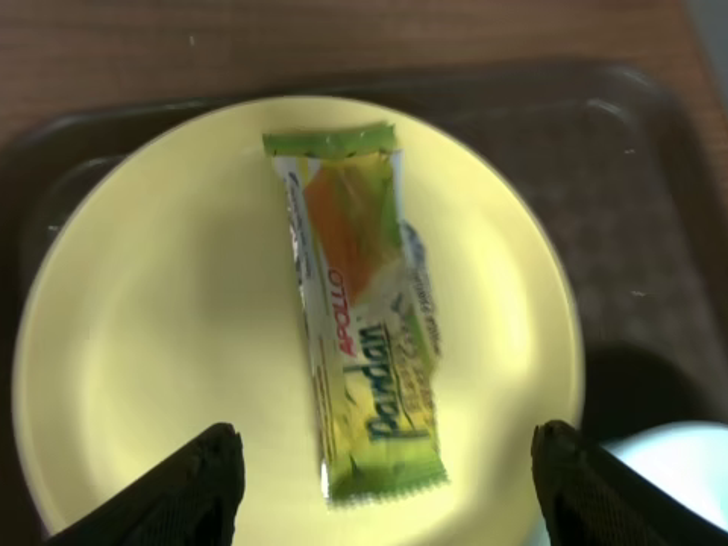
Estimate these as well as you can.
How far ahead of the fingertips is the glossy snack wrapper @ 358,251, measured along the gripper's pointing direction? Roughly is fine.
9 cm

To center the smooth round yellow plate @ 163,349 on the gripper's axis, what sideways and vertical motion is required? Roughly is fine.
8 cm to the left; 3 cm down

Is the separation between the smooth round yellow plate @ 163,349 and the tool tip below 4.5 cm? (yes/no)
No

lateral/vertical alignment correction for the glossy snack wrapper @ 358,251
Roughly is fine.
1 cm to the left; 0 cm up

